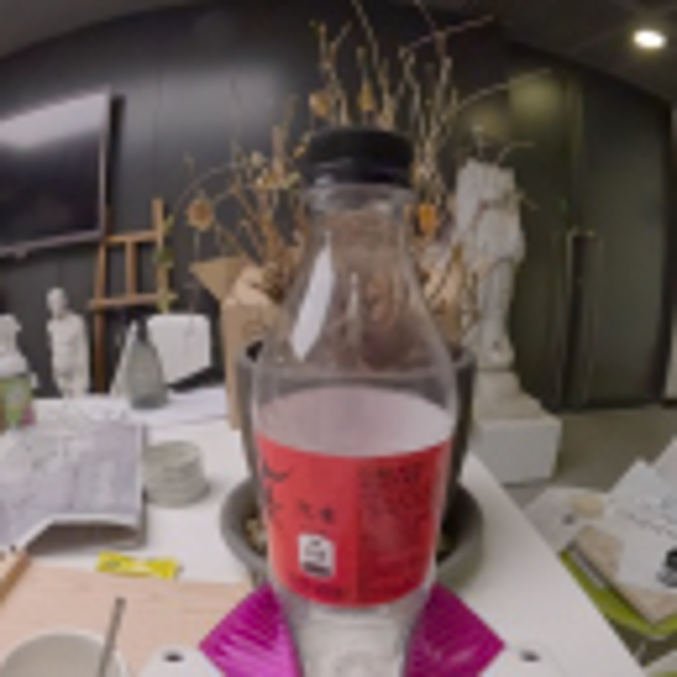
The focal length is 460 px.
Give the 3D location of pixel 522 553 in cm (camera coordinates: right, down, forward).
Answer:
(18.9, 21.6, 40.6)

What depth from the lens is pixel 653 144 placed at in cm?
275.1

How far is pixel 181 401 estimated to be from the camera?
3.026ft

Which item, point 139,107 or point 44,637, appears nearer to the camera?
point 44,637

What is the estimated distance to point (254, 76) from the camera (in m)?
2.244

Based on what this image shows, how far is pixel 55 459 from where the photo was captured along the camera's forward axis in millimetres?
596

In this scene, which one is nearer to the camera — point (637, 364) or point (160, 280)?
point (160, 280)

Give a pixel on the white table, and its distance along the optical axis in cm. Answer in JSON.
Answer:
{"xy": [553, 606], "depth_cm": 32.3}

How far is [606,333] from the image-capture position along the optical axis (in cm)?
296.1

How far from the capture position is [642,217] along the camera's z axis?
285.0 centimetres

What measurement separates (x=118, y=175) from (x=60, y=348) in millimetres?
992

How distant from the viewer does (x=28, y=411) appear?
0.722m

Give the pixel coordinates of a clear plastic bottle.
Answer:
[354, 396]

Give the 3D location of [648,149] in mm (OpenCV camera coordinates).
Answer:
(2383, -1601, 2754)

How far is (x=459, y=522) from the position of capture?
42.7 cm

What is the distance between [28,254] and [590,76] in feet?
12.920

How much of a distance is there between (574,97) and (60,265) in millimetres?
3489

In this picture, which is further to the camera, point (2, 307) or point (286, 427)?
point (2, 307)

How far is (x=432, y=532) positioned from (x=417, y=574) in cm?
1.1
